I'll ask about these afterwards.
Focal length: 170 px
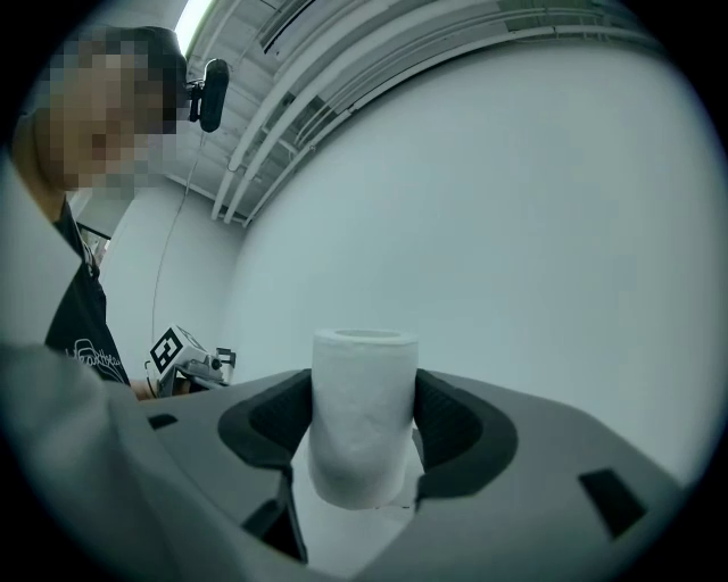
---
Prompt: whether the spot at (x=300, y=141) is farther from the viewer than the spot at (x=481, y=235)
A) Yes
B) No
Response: A)

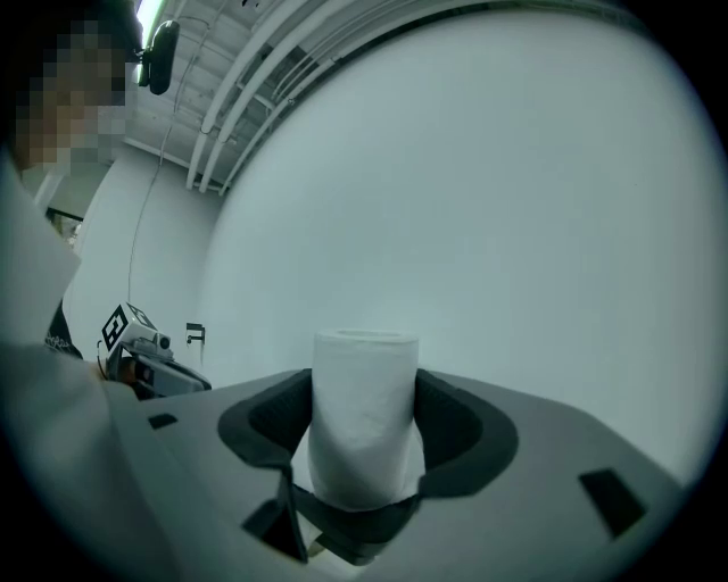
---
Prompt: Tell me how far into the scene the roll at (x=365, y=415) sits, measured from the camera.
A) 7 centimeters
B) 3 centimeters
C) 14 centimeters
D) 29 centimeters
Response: A)

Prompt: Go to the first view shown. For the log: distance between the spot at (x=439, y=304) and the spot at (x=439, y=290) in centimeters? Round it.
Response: 2 centimeters

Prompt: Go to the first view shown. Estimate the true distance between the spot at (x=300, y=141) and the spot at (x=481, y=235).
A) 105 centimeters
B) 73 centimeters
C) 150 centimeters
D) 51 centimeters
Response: C)

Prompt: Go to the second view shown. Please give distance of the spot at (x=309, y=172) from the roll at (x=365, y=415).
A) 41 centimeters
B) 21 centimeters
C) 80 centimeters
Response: A)

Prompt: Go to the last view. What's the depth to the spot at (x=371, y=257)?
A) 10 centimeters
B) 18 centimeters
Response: B)

